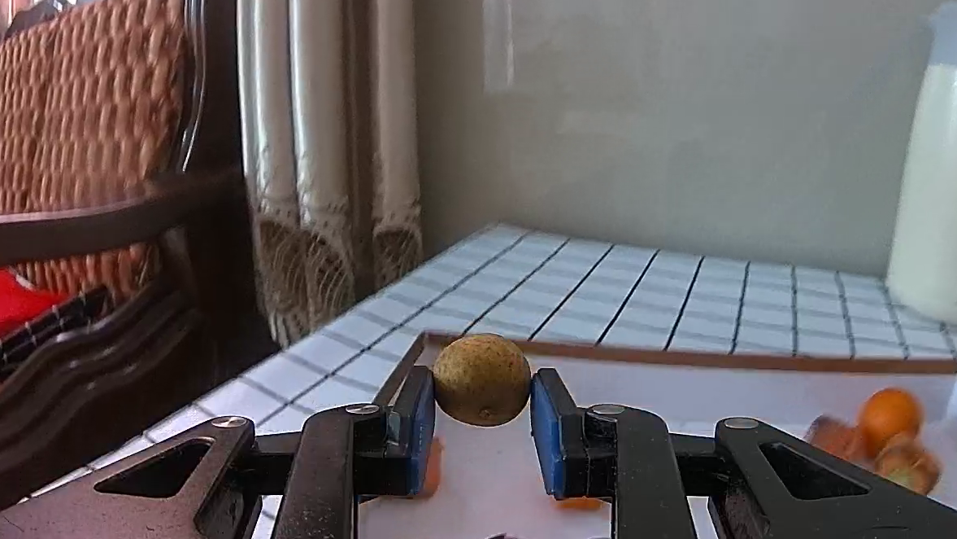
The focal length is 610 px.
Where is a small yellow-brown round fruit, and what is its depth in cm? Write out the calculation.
Location: (482, 374)
Endpoints: (476, 334), (487, 426)
Apparent span = √((487 − 476)² + (426 − 334)²) = 93 px
Actual span ≈ 2.3 cm
Distance = focal length × actual span / apparent span = 610 × 2.3 / 93 = 15.1 cm
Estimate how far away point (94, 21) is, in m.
0.808
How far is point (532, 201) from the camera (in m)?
0.694
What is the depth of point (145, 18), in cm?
72.5
